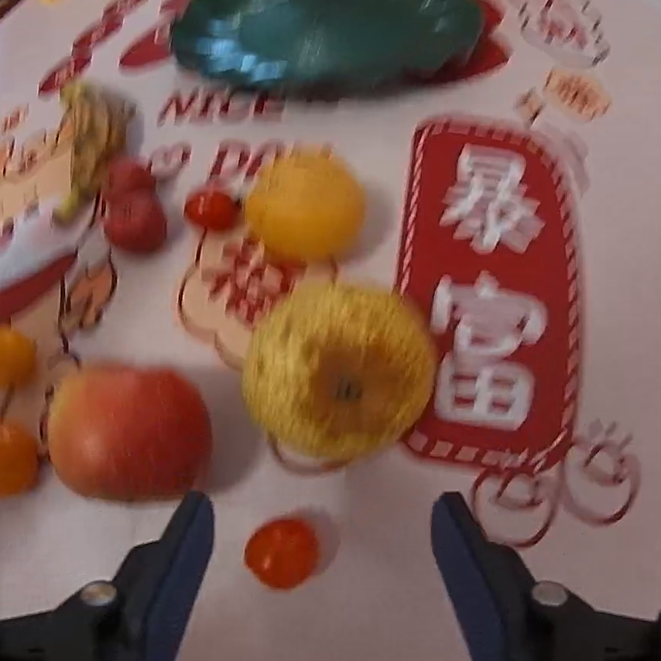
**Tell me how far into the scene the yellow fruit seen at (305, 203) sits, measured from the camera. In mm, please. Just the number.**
188

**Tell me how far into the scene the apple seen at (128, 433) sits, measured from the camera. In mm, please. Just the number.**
153

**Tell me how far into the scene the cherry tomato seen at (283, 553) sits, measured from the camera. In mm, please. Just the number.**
171

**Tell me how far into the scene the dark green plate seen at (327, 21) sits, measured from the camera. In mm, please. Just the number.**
294

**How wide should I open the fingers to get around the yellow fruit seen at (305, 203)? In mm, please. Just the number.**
54

